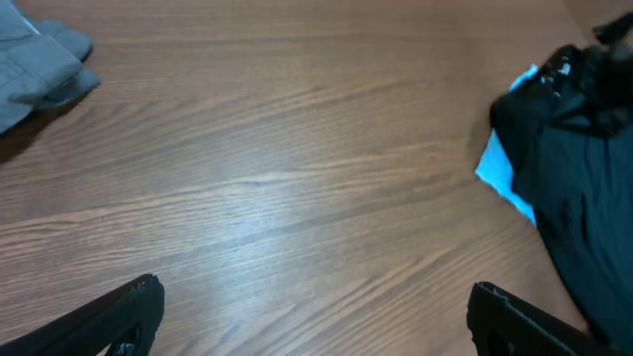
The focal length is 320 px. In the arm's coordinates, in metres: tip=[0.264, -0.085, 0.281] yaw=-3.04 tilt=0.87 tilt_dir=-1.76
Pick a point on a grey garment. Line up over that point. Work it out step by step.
Grey garment: at (46, 78)
Where the gripper would land: (230, 297)
Error right in the image: about -0.198 m
Error up in the image: about 0.193 m
Image right, in the arm's axes = (cos(yaw), sin(yaw)) = (cos(-3.04), sin(-3.04)) = (-0.995, -0.101)
Image up, in the arm's axes = (-sin(yaw), cos(yaw)) = (0.101, -0.995)
Move = error right * image right + error up * image up = -0.198 * (-0.995, -0.101) + 0.193 * (0.101, -0.995) = (0.217, -0.172) m
New position = tip + move = (0.264, -0.085) + (0.217, -0.172) = (0.481, -0.257) m
Distance to move = sqrt(0.217^2 + (-0.172)^2) = 0.277 m
Lined up before the move (within 0.02 m)? 0.277 >= 0.02, so no
